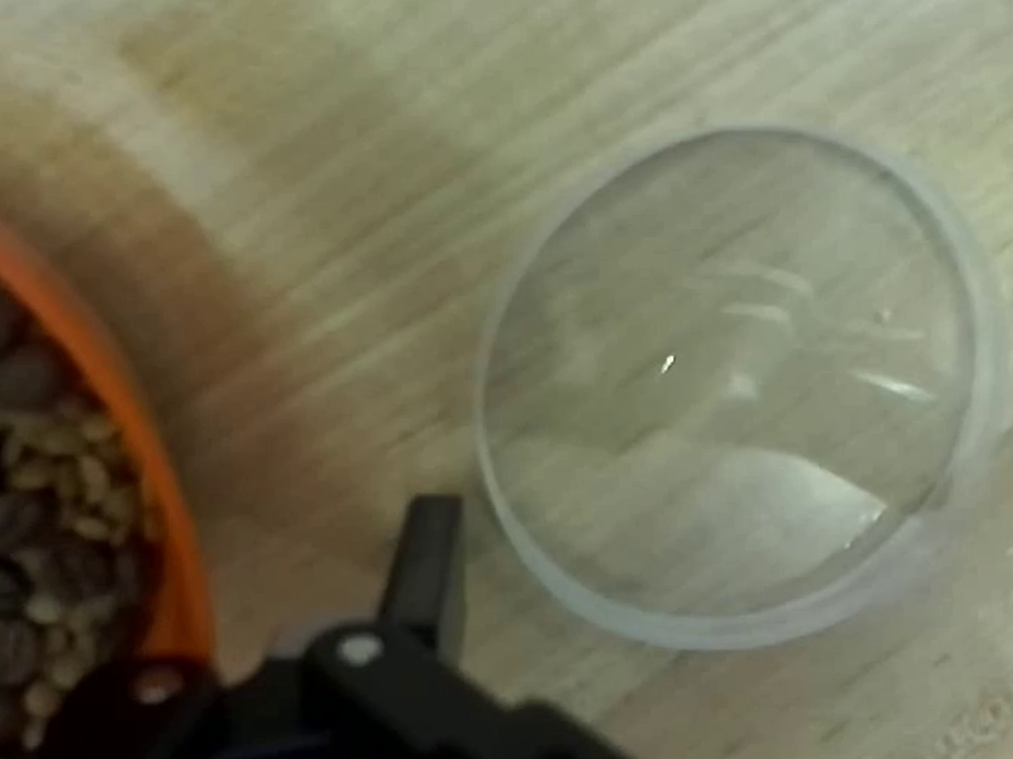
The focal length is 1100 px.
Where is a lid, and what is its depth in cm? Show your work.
Location: (737, 426)
Edge pixels: (477, 388), (1001, 388)
Span in pixels = 1001 - 477 = 524 px
Physical span ~ 8.0 cm
Depth = focal length * physical span / span in pixels = 1100 * 8.0 / 524 = 16.8 cm
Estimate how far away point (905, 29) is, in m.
0.15
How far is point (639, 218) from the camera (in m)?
0.15
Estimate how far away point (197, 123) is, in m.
0.14
